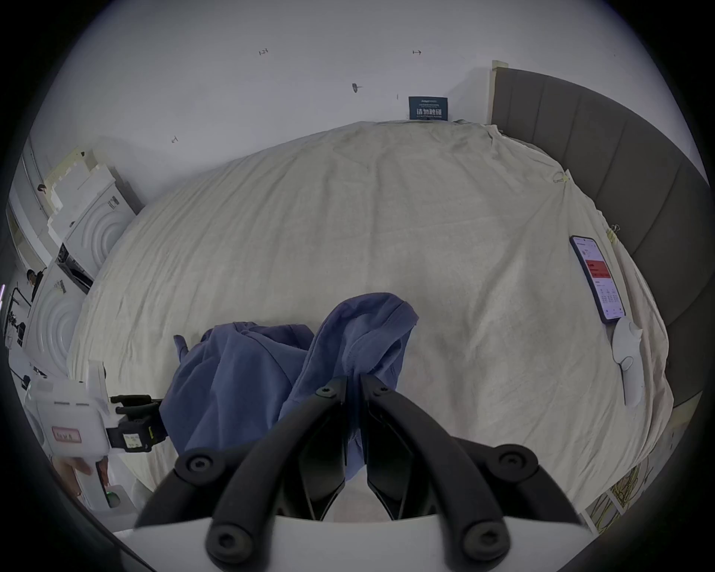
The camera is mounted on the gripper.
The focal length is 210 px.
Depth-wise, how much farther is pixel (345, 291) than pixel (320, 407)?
About 0.186 metres.

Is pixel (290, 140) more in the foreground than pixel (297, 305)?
No.

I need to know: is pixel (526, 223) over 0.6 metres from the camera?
No.

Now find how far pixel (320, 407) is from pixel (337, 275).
About 0.210 metres.

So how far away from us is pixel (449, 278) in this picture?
About 0.247 metres.

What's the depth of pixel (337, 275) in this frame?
About 0.275 metres.

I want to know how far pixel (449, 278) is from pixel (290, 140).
About 0.976 metres.

